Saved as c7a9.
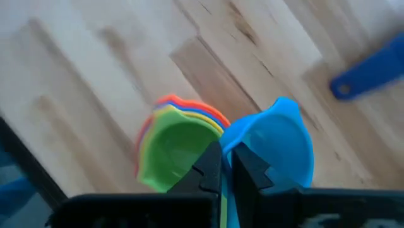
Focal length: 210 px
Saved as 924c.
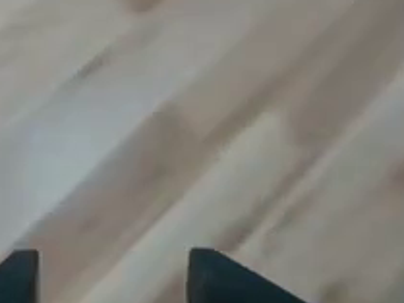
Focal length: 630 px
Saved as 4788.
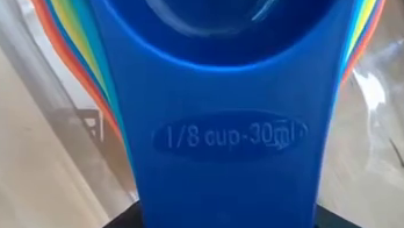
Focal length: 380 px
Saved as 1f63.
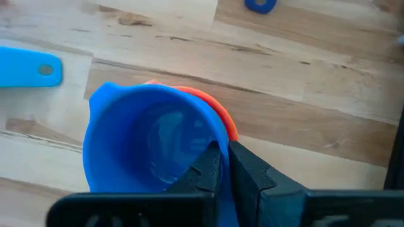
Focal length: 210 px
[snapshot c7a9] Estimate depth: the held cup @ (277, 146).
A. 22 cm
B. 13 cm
B.
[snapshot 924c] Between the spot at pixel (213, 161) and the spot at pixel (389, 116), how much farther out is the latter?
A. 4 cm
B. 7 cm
B.
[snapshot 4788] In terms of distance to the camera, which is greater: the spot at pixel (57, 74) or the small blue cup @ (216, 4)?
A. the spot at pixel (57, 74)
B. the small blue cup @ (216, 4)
A.
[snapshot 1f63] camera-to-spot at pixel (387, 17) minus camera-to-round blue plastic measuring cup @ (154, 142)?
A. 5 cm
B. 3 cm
A.
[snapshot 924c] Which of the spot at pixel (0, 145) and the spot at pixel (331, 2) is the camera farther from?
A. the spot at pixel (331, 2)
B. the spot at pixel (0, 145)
A.
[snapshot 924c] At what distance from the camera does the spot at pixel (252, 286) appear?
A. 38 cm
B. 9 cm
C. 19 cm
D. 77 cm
B.
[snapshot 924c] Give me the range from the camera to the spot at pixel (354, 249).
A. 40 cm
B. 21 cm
A.
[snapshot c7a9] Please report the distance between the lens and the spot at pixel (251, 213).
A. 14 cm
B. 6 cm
B.
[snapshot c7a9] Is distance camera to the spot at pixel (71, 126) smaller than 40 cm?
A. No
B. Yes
B.
